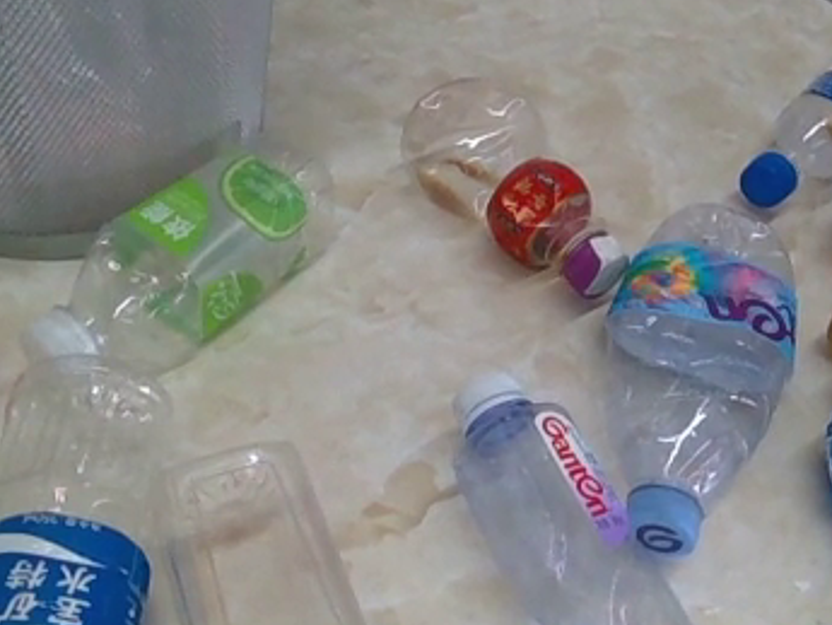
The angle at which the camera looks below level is 48°.
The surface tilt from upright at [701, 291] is 85°.
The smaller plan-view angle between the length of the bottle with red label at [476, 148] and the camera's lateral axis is 55°.
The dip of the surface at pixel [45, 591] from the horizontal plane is 12°.
